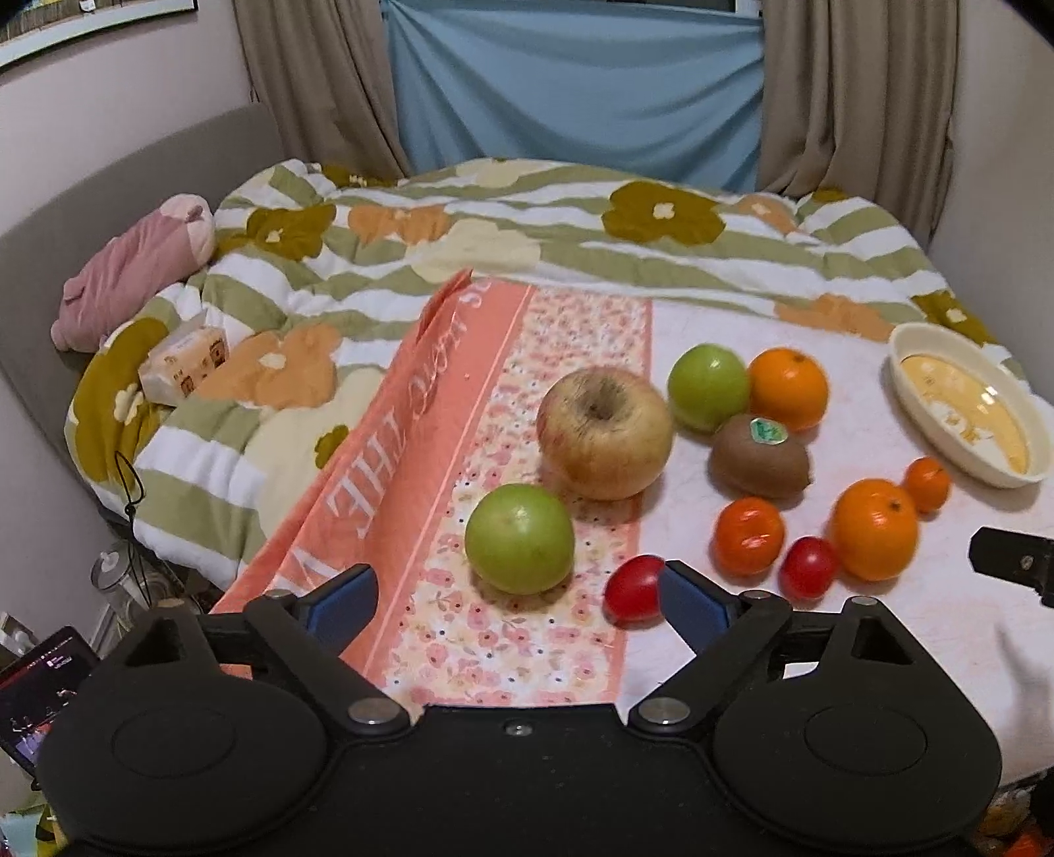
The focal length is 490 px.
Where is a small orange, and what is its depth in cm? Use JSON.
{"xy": [748, 531], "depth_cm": 22.1}
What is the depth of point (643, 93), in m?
1.146
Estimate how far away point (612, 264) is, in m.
0.814
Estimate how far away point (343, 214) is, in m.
0.924
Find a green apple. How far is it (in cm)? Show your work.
Pixel: (518, 534)
Endpoints: (464, 539), (574, 539)
Apparent size = 574 - 464 = 110 px
Real size ≈ 5.1 cm
Depth = focal length * real size / apparent size = 490 * 5.1 / 110 = 22.7 cm
